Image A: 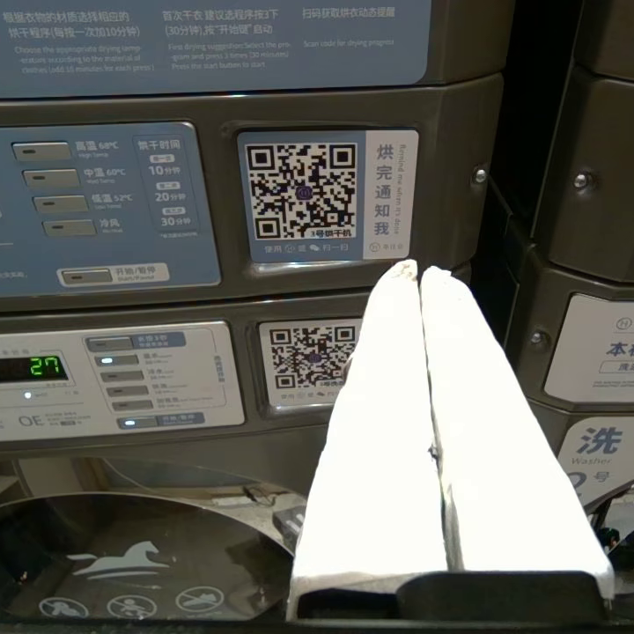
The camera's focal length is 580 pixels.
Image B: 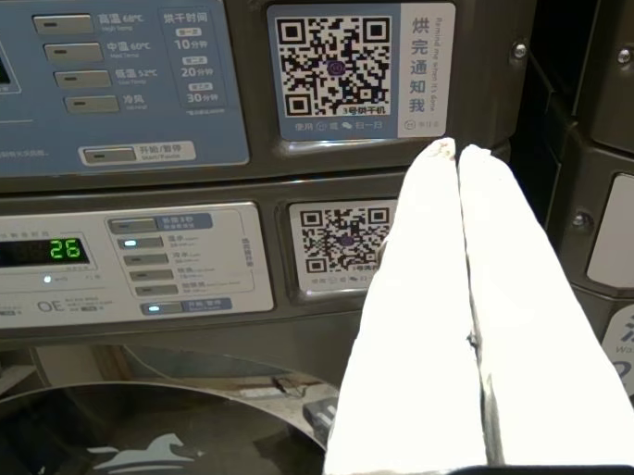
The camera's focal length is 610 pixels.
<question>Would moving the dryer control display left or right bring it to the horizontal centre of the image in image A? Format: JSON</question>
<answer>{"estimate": "right"}</answer>
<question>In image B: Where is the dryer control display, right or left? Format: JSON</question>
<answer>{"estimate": "left"}</answer>
